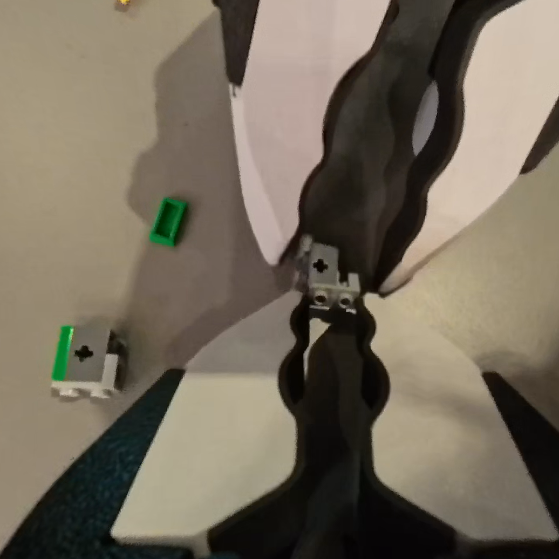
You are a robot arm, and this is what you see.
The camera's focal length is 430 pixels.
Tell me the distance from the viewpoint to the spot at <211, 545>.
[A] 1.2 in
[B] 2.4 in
[B]
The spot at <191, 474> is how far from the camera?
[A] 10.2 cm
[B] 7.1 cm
[B]
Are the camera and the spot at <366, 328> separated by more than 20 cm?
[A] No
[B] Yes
[A]
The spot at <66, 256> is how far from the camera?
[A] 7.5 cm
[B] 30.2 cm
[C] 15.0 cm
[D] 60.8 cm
[C]
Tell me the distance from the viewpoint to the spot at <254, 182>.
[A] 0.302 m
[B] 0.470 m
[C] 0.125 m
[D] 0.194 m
[C]
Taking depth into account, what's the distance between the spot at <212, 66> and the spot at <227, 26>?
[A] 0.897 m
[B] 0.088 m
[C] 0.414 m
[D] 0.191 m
[B]
